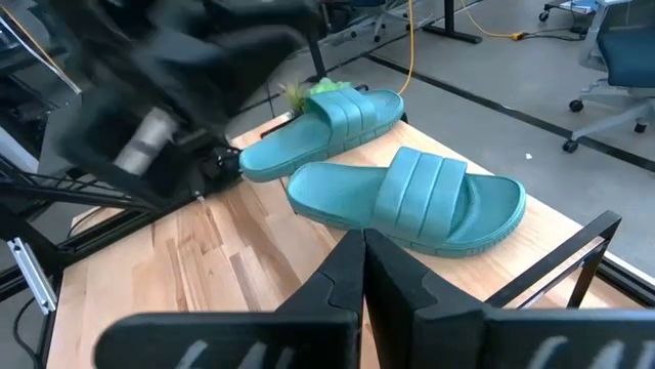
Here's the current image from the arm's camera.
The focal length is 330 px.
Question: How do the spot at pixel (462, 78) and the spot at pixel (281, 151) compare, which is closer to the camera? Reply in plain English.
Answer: The spot at pixel (281, 151) sits closer.

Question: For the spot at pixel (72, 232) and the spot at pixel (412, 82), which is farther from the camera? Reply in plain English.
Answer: My answer is the spot at pixel (412, 82).

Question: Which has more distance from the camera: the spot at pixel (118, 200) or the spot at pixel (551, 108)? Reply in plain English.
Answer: It would be the spot at pixel (551, 108).

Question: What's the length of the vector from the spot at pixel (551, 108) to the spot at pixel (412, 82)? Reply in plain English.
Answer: Estimated: 1.08 metres.

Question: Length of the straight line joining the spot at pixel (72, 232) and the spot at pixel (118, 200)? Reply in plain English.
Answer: Somewhere around 0.21 metres.

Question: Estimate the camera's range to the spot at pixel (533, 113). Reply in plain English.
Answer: Depth: 2.11 metres.

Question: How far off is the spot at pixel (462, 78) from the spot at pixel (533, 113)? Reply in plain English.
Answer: roughly 0.74 metres

